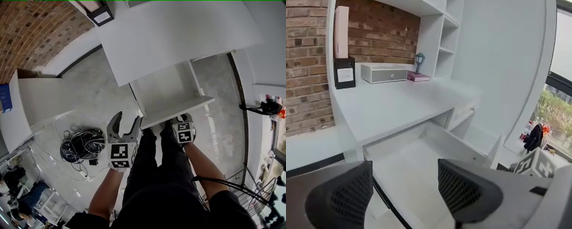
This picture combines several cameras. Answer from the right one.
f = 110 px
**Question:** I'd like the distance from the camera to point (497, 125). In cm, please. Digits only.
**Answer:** 106.9

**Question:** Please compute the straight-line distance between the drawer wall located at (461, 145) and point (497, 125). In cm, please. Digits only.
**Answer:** 81.1

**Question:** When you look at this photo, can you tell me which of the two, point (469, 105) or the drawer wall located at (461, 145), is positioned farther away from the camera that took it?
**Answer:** point (469, 105)

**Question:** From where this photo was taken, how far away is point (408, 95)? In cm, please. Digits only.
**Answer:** 44.1

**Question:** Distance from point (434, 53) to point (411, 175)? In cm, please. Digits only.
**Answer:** 80.7

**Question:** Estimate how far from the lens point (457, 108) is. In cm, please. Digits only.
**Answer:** 50.0

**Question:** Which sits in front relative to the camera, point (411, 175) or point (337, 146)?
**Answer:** point (411, 175)

